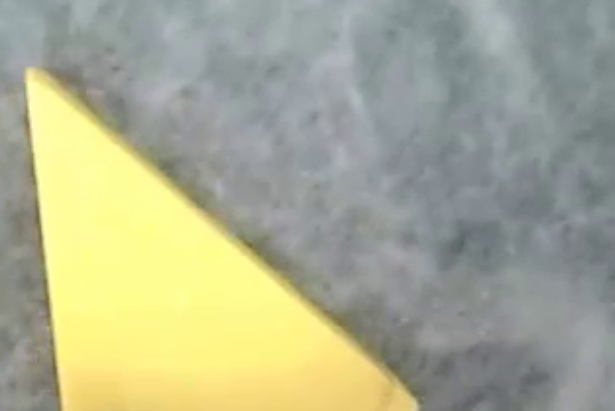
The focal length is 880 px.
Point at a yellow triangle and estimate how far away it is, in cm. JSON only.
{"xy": [254, 406], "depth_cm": 12.4}
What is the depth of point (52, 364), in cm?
12.2
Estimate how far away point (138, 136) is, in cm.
11.1
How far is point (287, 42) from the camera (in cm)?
10.8
